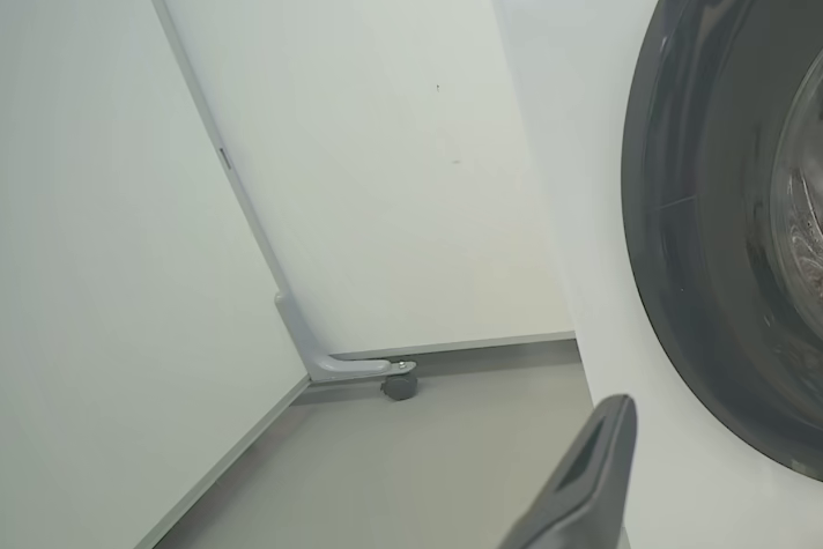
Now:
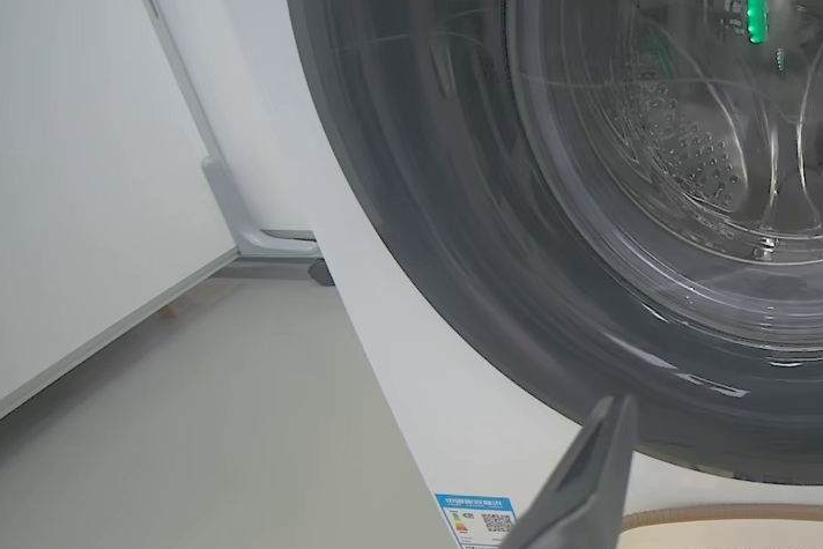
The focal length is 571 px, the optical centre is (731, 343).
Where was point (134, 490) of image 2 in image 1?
out of view
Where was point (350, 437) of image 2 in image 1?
[485, 539]
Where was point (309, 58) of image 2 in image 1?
[634, 216]
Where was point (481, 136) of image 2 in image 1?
[740, 258]
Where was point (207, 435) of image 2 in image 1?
out of view
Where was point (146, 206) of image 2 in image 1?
[232, 345]
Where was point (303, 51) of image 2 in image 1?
[629, 211]
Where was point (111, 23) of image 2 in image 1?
[195, 178]
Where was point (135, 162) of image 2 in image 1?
[222, 305]
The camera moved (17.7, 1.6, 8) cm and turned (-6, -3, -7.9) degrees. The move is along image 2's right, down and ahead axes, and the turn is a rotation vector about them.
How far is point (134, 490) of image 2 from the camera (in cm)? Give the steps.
In image 1: out of view, so can't triangulate
Estimated depth ≈ 66.6 cm
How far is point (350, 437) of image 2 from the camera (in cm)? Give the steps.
In image 1: (485, 539)
Lens distortion: small
Corrected for the turn = (485, 539) rotated by (6, 3, 7.9) degrees = (506, 439)
Shift in x = 506 - 350 = 156 px
Pixels from centre = 506 - 731 = -225 px
Depth = (focal length · move right - pixels from centre · move ahead) / shift = (571 · 17.7 - (-225) · 8) / 156 = (10106.7 - (-1800)) / 156 = 11906.7 / 156 = 76.3 cm
